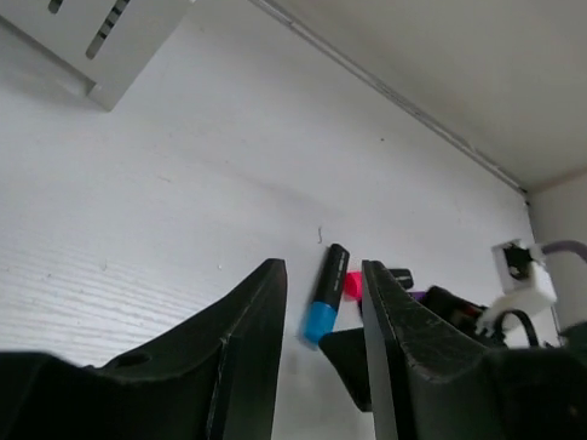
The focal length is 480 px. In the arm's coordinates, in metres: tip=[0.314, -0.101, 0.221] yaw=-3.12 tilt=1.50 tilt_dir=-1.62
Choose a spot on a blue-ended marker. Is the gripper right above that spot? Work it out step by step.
Blue-ended marker: at (326, 306)
Where the gripper would land: (84, 390)
Gap right in the image ≈ 0.176 m
Gap up in the image ≈ 0.099 m
Image right, in the arm's axes = (cos(yaw), sin(yaw)) = (cos(-3.12), sin(-3.12)) = (-1.000, -0.022)
Image up, in the arm's axes = (-sin(yaw), cos(yaw)) = (0.022, -1.000)
Move = gap right × image right + gap up × image up = 0.176 × (-1.000, -0.022) + 0.099 × (0.022, -1.000) = (-0.174, -0.103) m
New position = tip + move = (0.314, -0.101) + (-0.174, -0.103) = (0.140, -0.204) m
Distance to move = √((-0.174)² + (-0.103)²) = 0.202 m
Lined up (within 0.02 m)? 0.202 ≥ 0.02, so no
